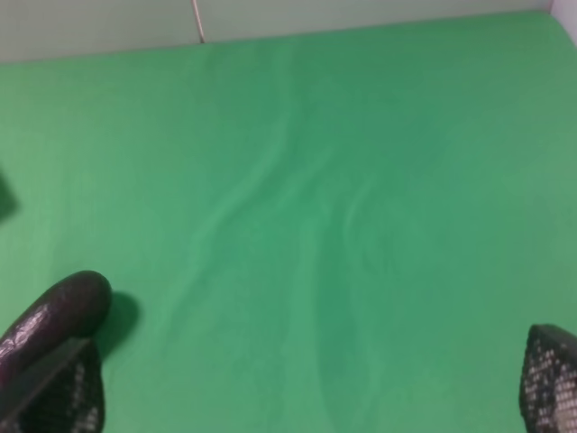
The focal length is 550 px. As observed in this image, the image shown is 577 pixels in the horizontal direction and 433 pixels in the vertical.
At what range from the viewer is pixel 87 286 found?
0.38 m

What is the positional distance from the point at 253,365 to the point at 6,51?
1.554 feet

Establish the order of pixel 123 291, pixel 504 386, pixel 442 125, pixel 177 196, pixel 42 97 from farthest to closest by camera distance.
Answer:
pixel 42 97, pixel 442 125, pixel 177 196, pixel 123 291, pixel 504 386

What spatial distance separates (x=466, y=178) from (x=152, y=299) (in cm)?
28.5

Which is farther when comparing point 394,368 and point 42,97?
point 42,97

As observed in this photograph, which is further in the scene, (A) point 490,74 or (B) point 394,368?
(A) point 490,74

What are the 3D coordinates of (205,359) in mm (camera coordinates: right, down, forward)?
(-59, 98, 381)

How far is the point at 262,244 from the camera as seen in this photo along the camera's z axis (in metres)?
0.44

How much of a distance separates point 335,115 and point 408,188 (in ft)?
0.39

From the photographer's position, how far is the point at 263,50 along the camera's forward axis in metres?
0.63

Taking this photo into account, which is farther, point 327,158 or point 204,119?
point 204,119

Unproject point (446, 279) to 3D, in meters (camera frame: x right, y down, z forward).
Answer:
(0.118, 0.047, 0.417)

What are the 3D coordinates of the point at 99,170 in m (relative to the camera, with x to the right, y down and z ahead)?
(-0.176, -0.044, 0.509)

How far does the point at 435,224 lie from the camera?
17.84 inches

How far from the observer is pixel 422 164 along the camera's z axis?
0.50 meters

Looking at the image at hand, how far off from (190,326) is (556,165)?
0.35 metres

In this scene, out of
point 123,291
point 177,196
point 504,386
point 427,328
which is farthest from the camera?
point 177,196

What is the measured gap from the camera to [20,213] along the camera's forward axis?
47.7 cm

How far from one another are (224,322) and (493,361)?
188 millimetres

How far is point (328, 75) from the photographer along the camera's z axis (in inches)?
23.35

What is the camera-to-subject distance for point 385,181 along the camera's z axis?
486 millimetres

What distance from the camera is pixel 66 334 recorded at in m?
0.36

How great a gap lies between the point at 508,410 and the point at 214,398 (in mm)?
188
